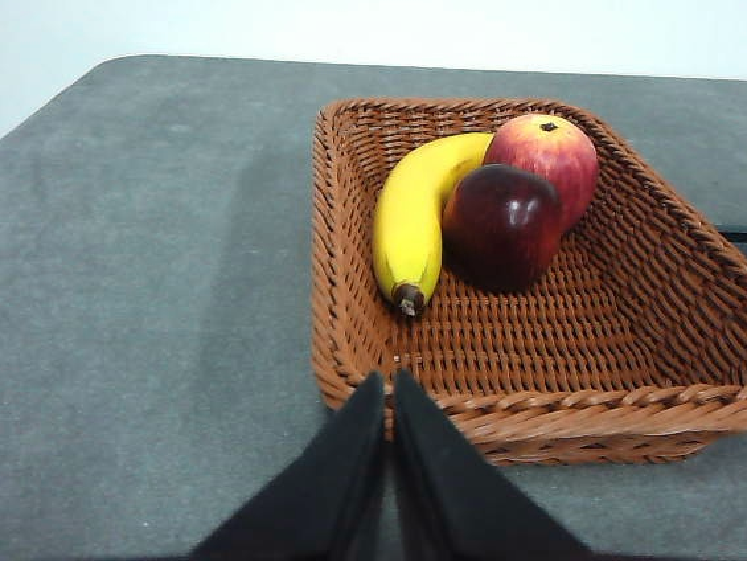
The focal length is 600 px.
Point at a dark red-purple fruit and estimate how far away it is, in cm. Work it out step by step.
Position in the image: (505, 222)
Edge pixels: (473, 284), (529, 172)
Size in pixels = √((529 − 473)² + (284 − 172)²) = 125 px
Physical size ≈ 6.5 cm
Distance = focal length × physical size ÷ size in pixels = 600 × 6.5 ÷ 125 = 31.2 cm
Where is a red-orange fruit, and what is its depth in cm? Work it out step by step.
Position in the image: (549, 154)
Edge pixels: (507, 123), (591, 197)
Size in pixels = √((591 − 507)² + (197 − 123)²) = 112 px
Physical size ≈ 6.6 cm
Distance = focal length × physical size ÷ size in pixels = 600 × 6.6 ÷ 112 = 35.4 cm
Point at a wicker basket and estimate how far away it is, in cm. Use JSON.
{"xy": [697, 310], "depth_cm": 27.6}
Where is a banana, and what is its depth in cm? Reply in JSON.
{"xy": [411, 212], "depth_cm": 31.9}
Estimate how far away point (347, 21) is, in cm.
67.0
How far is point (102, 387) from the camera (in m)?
0.272
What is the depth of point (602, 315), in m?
0.315
